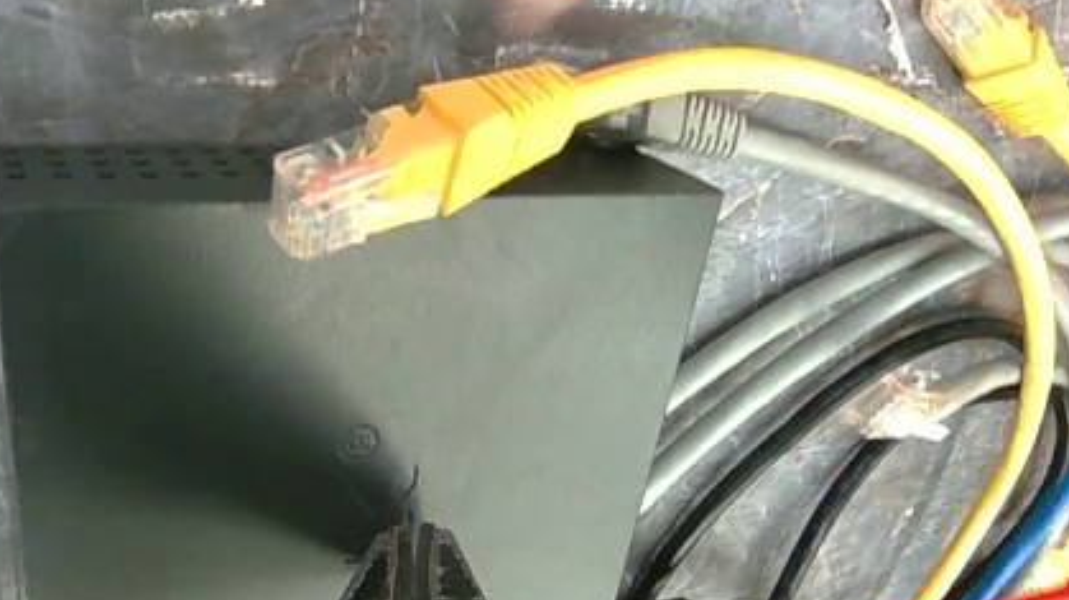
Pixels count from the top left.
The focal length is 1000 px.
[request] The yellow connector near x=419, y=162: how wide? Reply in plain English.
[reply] The true width of the yellow connector near x=419, y=162 is 1.4 centimeters.
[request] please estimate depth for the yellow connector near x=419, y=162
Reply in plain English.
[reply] From the lens, the yellow connector near x=419, y=162 is about 11.5 centimeters away.
